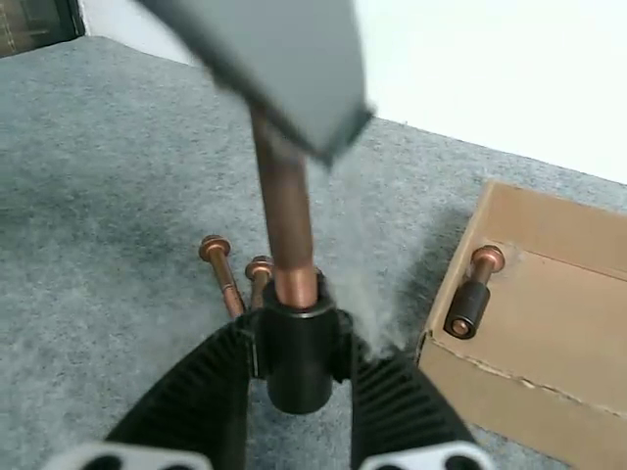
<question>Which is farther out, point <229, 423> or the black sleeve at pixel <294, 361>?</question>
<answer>The black sleeve at pixel <294, 361>.</answer>
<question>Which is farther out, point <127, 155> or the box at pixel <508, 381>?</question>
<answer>Point <127, 155>.</answer>
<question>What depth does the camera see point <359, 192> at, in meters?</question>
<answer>0.379m.</answer>
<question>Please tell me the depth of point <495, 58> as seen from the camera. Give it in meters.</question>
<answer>0.411m.</answer>
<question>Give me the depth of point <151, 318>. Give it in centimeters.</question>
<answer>25.5cm.</answer>
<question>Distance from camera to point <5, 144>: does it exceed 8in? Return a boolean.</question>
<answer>True</answer>
